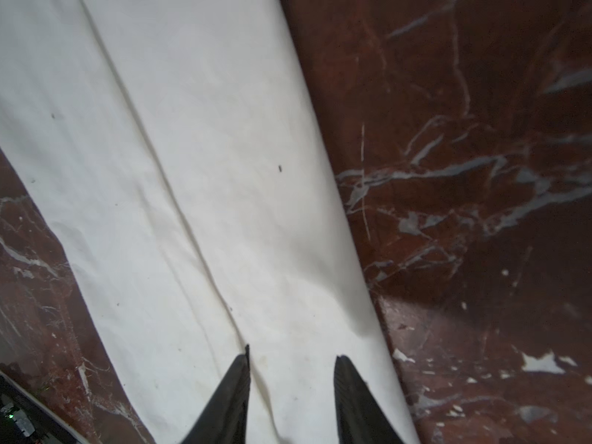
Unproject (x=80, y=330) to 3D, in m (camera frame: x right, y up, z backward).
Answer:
(-0.201, -0.095, -0.226)

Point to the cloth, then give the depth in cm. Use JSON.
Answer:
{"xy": [173, 154], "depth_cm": 11.7}

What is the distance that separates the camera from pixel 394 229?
0.10 metres

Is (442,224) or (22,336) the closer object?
(442,224)

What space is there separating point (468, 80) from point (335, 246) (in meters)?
0.07

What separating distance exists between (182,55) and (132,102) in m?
0.04

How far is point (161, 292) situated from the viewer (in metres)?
0.15

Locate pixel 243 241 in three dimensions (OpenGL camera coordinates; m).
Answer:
(-0.026, -0.009, -0.121)

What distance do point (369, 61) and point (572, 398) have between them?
14.0 cm

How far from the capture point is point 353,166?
102 millimetres

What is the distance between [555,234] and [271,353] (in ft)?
0.43

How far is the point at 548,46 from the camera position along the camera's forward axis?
2.94 inches

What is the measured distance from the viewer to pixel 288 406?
5.86 inches

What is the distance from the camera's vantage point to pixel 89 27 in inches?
4.52

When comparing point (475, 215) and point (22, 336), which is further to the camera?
point (22, 336)

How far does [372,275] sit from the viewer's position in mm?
112

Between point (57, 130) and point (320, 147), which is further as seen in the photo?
point (57, 130)

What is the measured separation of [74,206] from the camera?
0.16 meters
